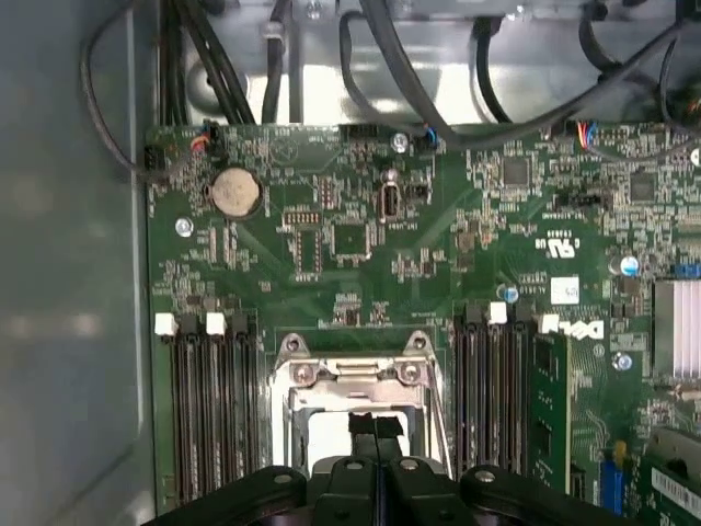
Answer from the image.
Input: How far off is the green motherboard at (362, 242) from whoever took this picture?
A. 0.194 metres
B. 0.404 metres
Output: A
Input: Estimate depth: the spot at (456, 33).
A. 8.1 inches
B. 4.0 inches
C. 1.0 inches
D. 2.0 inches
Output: A
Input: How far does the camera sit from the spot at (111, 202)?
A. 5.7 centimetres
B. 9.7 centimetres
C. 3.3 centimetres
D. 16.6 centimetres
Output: D
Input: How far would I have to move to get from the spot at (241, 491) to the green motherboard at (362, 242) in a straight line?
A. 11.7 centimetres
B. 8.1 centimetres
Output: A
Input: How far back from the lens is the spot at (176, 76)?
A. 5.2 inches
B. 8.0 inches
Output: B
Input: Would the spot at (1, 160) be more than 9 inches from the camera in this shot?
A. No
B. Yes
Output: A
